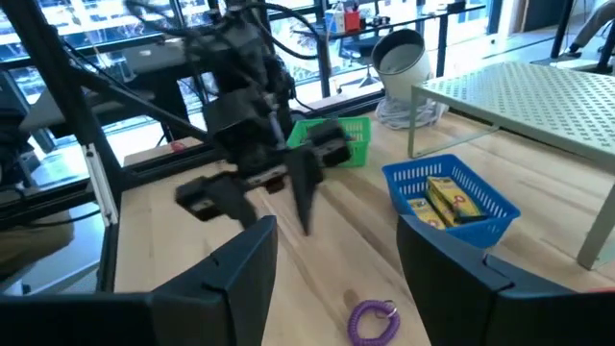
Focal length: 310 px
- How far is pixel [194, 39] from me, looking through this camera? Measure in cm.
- 30.7 centimeters
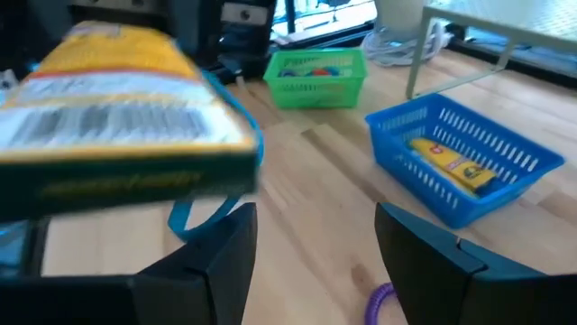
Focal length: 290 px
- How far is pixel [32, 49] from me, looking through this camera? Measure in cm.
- 13.2 centimeters
